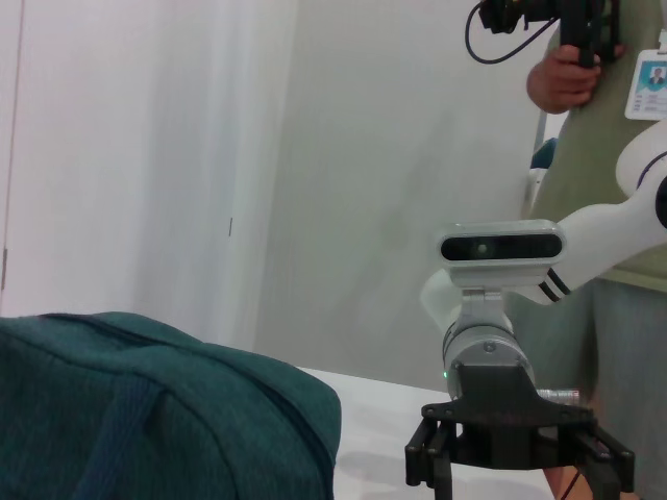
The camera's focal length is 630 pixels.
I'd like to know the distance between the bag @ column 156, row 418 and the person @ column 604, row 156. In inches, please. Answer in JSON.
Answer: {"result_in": 33.4}
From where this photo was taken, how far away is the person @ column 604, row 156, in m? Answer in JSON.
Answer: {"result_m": 0.905}
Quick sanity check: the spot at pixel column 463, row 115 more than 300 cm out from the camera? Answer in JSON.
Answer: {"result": false}
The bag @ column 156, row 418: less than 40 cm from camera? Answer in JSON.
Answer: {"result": true}
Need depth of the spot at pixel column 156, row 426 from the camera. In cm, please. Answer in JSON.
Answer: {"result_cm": 20.7}
